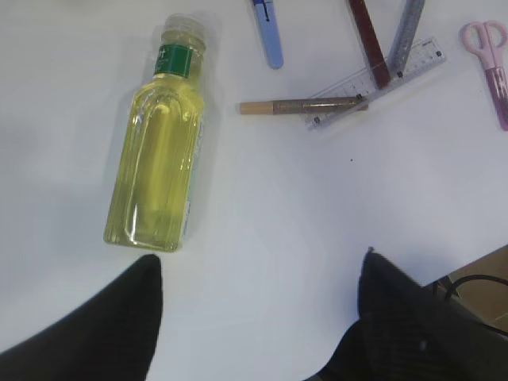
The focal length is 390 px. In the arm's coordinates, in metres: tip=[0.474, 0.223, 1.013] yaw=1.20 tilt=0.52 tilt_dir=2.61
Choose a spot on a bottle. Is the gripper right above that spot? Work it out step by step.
Bottle: pixel (148, 209)
Going straight down, the gripper lands at: (232, 249)
Offset right in the picture: about -0.068 m
Offset up in the picture: about 0.031 m
Picture right, in the arm's axes = (cos(yaw), sin(yaw)) = (cos(1.20), sin(1.20)) = (0.362, 0.932)
Picture up, in the arm's axes = (-sin(yaw), cos(yaw)) = (-0.932, 0.362)
Move = offset right * picture right + offset up * picture up = -0.068 * (0.362, 0.932) + 0.031 * (-0.932, 0.362) = (-0.054, -0.052) m
Target = tip + move = (0.474, 0.223) + (-0.054, -0.052) = (0.420, 0.171) m
Distance to move = sqrt((-0.054)^2 + (-0.052)^2) = 0.075 m
Lined up (within 0.02 m)? 0.075 >= 0.02, so no
